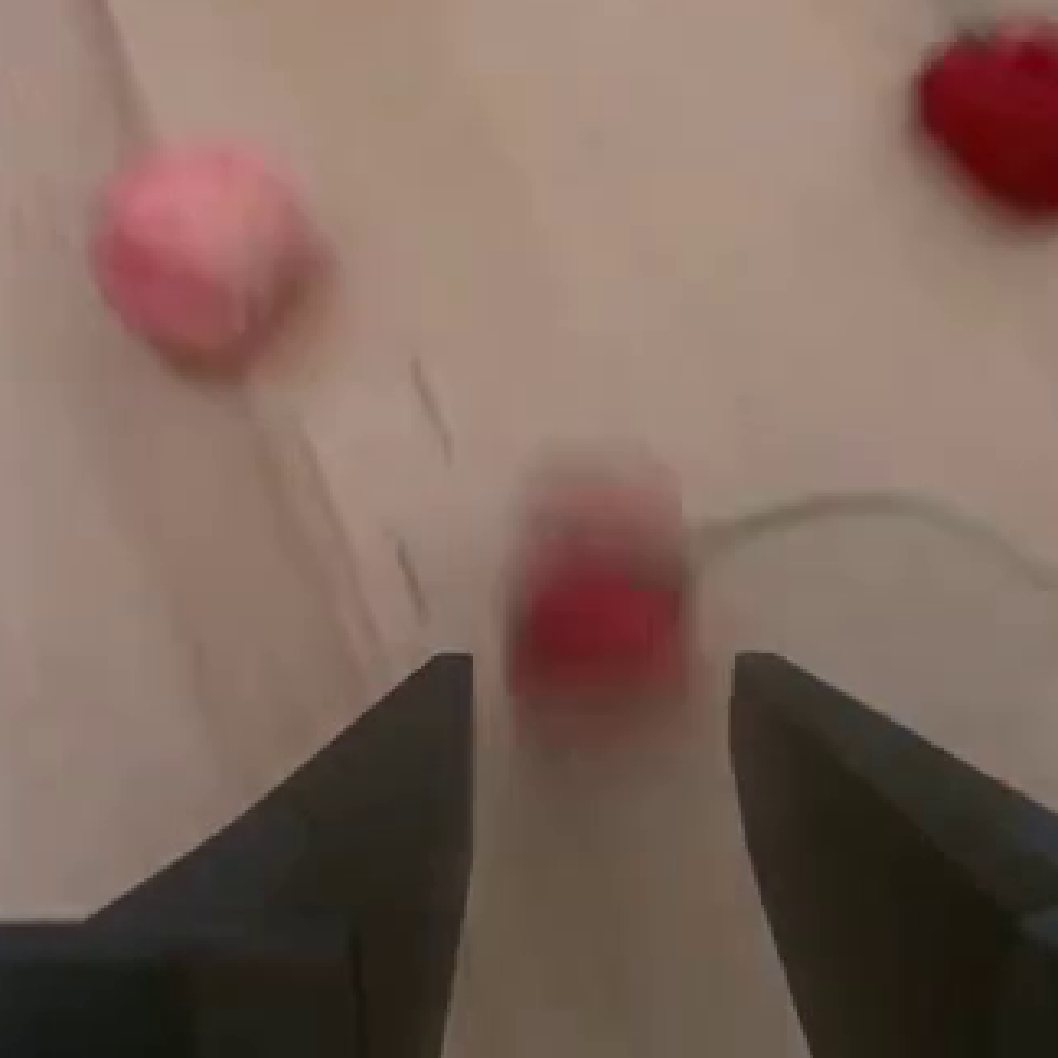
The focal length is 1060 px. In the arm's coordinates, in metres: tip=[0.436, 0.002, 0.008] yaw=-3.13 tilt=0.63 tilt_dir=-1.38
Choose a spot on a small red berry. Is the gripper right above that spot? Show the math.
Small red berry: pixel (599, 605)
Spot straight below the gripper: (625, 701)
Offset right in the image ≈ -0.003 m
Offset up in the image ≈ 0.011 m
Image right, in the arm's axes = (cos(yaw), sin(yaw)) = (cos(-3.13), sin(-3.13)) = (-1.000, -0.012)
Image up, in the arm's axes = (-sin(yaw), cos(yaw)) = (0.012, -1.000)
Move = offset right × image right + offset up × image up = -0.003 × (-1.000, -0.012) + 0.011 × (0.012, -1.000) = (0.003, -0.011) m
Target = tip + move = (0.436, 0.002) + (0.003, -0.011) = (0.439, -0.009) m
Length of the move = √(0.003² + (-0.011)²) = 0.011 m
Lined up (within 0.02 m)? 0.011 < 0.02, so yes
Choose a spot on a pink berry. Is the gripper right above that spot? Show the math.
Pink berry: pixel (200, 246)
Spot straight below the gripper: (625, 701)
Offset right in the image ≈ -0.048 m
Offset up in the image ≈ 0.052 m
Image right, in the arm's axes = (cos(yaw), sin(yaw)) = (cos(-3.13), sin(-3.13)) = (-1.000, -0.012)
Image up, in the arm's axes = (-sin(yaw), cos(yaw)) = (0.012, -1.000)
Move = offset right × image right + offset up × image up = -0.048 × (-1.000, -0.012) + 0.052 × (0.012, -1.000) = (0.049, -0.051) m
Target = tip + move = (0.436, 0.002) + (0.049, -0.051) = (0.485, -0.049) m
Length of the move = √(0.049² + (-0.051)²) = 0.071 m
Lined up (within 0.02 m)? 0.071 ≥ 0.02, so no
